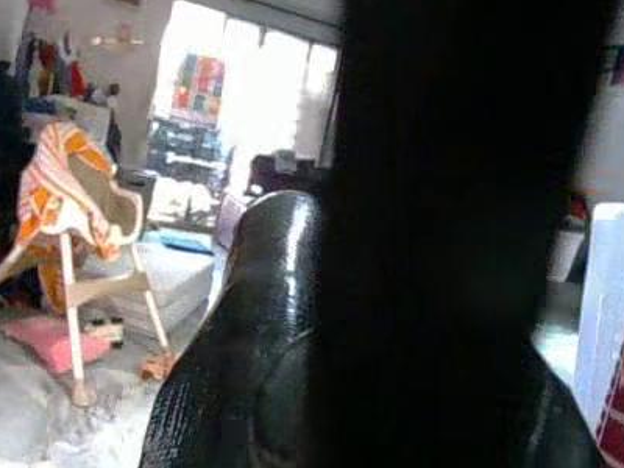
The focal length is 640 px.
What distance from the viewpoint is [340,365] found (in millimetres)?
62

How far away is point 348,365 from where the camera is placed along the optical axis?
0.062m

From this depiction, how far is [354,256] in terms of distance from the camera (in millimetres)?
60

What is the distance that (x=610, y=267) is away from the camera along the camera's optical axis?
3.375 feet

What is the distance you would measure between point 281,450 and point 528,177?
0.116 ft

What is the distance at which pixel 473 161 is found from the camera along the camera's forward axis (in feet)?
0.182

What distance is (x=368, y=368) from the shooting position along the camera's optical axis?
2.39 inches

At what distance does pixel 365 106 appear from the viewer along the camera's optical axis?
0.057 meters

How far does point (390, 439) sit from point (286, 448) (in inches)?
0.42

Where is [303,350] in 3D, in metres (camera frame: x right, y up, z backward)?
(-0.001, -0.012, -0.067)

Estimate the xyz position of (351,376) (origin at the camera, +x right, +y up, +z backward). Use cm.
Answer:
(0.4, -1.4, -6.2)

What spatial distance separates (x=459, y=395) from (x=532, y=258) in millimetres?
14

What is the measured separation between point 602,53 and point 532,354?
29 mm

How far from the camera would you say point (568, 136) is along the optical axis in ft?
0.183
